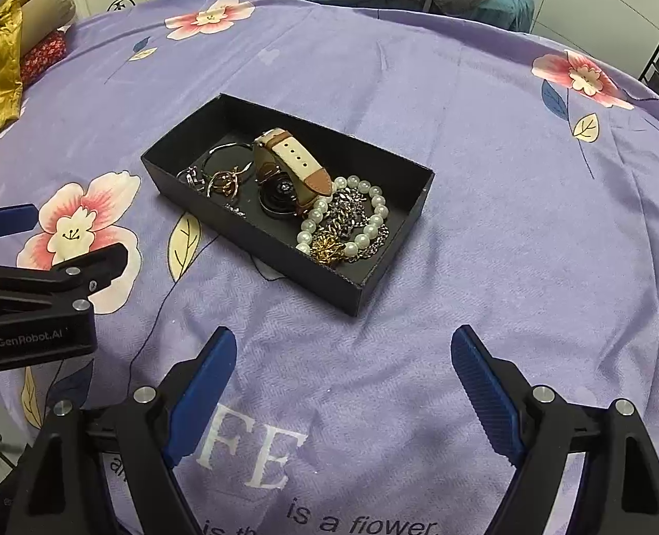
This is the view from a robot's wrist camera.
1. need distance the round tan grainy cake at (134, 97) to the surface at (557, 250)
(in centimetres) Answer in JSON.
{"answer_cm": null}
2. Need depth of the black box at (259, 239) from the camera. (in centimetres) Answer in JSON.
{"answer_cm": 17.9}
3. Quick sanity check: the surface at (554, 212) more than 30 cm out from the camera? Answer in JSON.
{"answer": false}
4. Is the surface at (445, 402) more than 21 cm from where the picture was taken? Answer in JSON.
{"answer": false}
